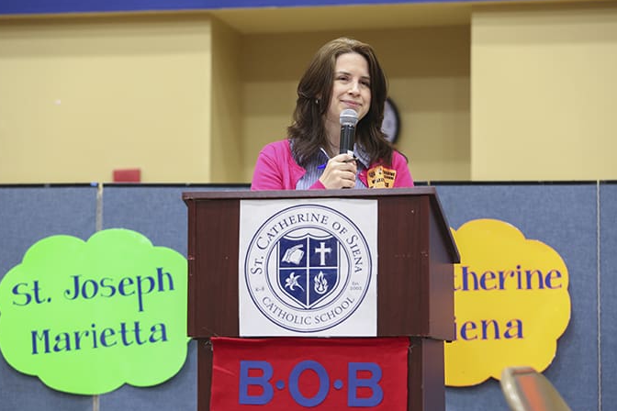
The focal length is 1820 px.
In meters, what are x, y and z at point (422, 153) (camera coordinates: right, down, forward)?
(0.80, -0.36, 12.74)

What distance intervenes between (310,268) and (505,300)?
385 centimetres

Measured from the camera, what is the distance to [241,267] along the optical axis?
429 cm

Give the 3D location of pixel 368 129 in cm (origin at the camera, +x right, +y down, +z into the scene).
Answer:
(19, -24, 569)

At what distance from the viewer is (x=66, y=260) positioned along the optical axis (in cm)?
840

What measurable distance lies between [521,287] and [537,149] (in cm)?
348

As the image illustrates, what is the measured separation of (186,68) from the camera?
12.1 m

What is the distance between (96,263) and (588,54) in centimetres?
415

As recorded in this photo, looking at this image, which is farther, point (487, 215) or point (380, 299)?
point (487, 215)

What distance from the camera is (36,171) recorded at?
12.4m

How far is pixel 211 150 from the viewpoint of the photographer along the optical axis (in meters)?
12.1

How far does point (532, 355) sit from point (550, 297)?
267 millimetres

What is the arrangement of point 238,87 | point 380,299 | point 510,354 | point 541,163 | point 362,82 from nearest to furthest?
point 380,299
point 362,82
point 510,354
point 541,163
point 238,87

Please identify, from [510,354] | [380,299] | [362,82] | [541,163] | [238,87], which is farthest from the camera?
[238,87]

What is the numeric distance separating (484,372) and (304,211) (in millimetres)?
3797

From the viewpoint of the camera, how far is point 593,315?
7.91 m

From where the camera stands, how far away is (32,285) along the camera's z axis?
8.45 m

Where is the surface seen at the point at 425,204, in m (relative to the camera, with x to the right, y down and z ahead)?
(0.27, 0.00, 4.19)

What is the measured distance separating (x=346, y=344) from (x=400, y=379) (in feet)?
0.50

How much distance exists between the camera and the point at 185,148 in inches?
476

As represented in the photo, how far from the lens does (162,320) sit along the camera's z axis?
27.0 ft

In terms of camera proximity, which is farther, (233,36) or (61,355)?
(233,36)
